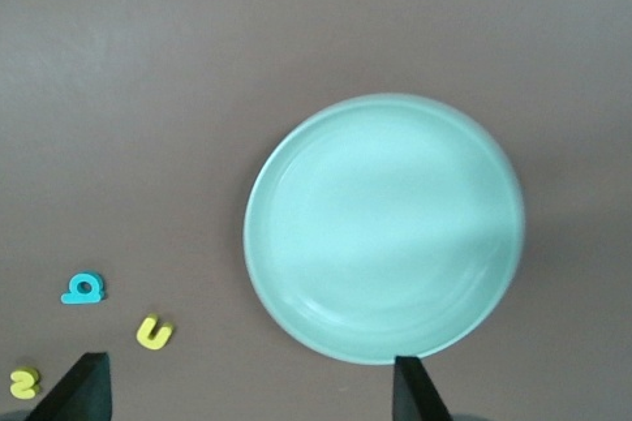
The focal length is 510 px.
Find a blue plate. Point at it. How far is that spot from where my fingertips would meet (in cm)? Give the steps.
Where the fingertips would meet: at (256, 369), depth ≈ 16.4 cm
Blue plate: at (383, 228), depth ≈ 38.3 cm
Forward = object depth − fingertip depth = 38.3 − 16.4 = 21.9 cm
Right of the fingertips ≈ 8.2 cm
Down from the fingertips ≈ -2.7 cm
Distance = √(forward² + right² + down²) = √(21.9² + 8.2² + (-2.7)²) = 23.5 cm
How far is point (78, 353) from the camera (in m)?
0.413
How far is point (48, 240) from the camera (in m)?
0.396
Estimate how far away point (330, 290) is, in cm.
39.2
